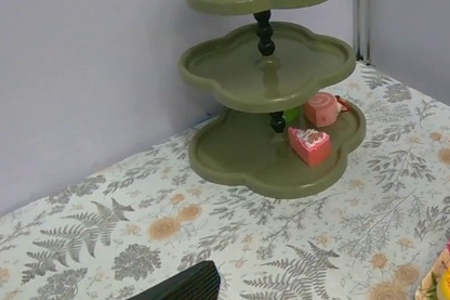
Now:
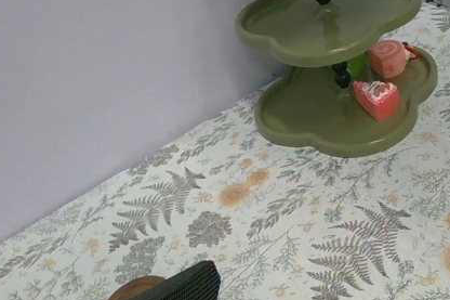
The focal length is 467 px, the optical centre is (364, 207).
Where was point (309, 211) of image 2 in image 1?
[242, 248]
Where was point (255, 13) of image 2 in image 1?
[198, 56]
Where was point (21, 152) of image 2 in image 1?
out of view
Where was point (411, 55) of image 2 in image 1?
[343, 108]
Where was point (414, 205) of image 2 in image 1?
[343, 246]
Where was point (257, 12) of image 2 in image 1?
[200, 55]
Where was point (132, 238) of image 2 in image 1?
[50, 269]
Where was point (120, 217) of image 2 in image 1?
[36, 246]
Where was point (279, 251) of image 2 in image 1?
hidden
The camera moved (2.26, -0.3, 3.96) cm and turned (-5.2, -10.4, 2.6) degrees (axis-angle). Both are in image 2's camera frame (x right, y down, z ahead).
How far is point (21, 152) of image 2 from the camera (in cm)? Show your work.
Match in image 1: out of view, so can't triangulate
Depth by eye ~ 59.3 cm
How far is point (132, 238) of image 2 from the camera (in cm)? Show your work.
Match in image 1: (50, 269)
Lens distortion: too large to triangulate
Depth by eye ~ 59.7 cm
